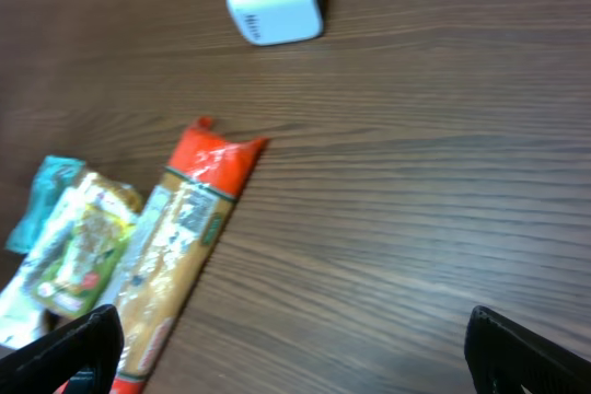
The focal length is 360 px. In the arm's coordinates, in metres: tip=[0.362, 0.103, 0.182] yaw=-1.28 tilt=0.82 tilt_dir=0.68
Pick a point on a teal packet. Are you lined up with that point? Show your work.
Teal packet: at (58, 170)
Going straight down, the gripper lands at: (390, 317)
Offset right in the picture: about -0.375 m
Offset up in the picture: about 0.161 m
Picture right, in the arm's axes = (cos(yaw), sin(yaw)) = (cos(-1.28), sin(-1.28)) = (0.287, -0.958)
Picture up, in the arm's axes = (-sin(yaw), cos(yaw)) = (0.958, 0.287)
Move = offset right * picture right + offset up * picture up = -0.375 * (0.287, -0.958) + 0.161 * (0.958, 0.287) = (0.047, 0.405) m
Target = tip + move = (0.362, 0.103) + (0.047, 0.405) = (0.409, 0.508) m
Distance to move = sqrt(0.047^2 + 0.405^2) = 0.408 m
Lined up (within 0.02 m)? 0.408 >= 0.02, so no
